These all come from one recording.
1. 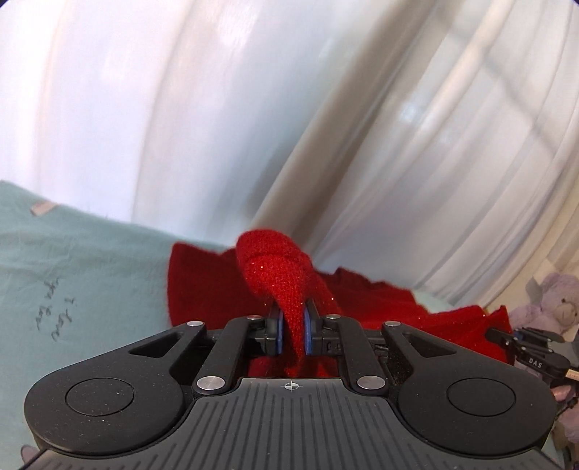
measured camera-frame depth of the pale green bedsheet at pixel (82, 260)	25.2 cm
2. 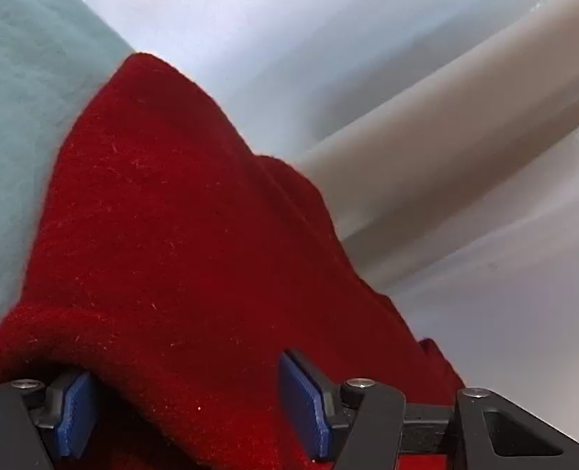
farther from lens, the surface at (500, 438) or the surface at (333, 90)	the surface at (333, 90)
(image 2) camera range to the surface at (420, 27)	30.9 cm
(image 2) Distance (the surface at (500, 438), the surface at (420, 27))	28.0 cm
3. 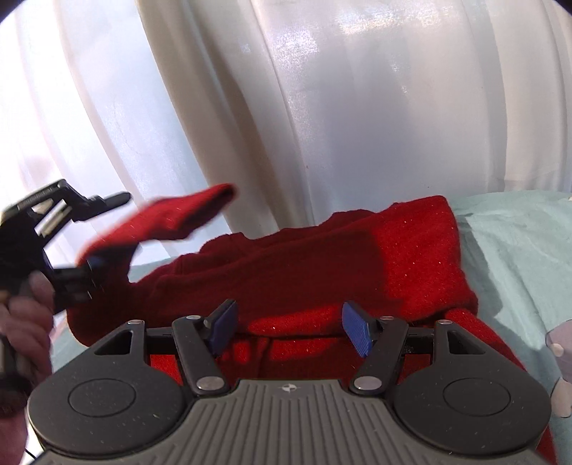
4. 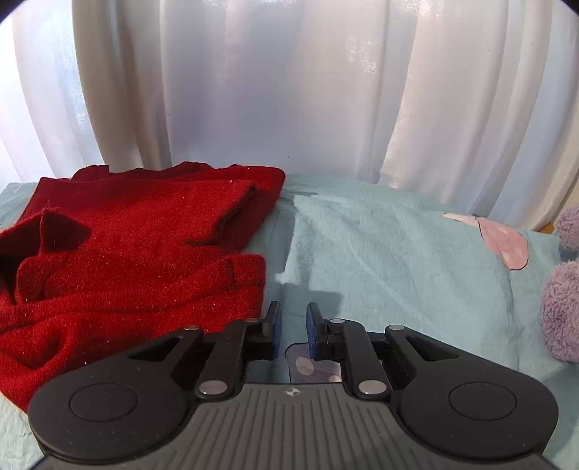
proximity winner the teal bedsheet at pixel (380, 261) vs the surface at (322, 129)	the teal bedsheet at pixel (380, 261)
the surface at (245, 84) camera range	33.0 cm
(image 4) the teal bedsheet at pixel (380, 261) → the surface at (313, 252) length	6.7 cm
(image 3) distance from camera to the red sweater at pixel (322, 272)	28.4 cm
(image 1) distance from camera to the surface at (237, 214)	40.7 cm
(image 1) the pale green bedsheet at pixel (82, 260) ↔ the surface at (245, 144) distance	25.5 cm
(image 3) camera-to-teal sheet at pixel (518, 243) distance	21.7 cm
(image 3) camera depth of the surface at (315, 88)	33.3 cm
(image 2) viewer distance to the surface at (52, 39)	23.4 cm
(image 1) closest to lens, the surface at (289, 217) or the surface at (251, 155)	the surface at (251, 155)
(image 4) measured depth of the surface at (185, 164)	38.4 cm
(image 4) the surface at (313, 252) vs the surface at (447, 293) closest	the surface at (447, 293)
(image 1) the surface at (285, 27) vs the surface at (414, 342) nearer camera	the surface at (414, 342)
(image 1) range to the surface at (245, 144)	34.3 cm
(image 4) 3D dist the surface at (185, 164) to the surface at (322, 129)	21.8 cm
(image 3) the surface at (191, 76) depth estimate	32.3 cm
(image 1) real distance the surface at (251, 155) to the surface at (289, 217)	11.6 cm
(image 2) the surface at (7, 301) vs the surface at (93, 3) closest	the surface at (7, 301)
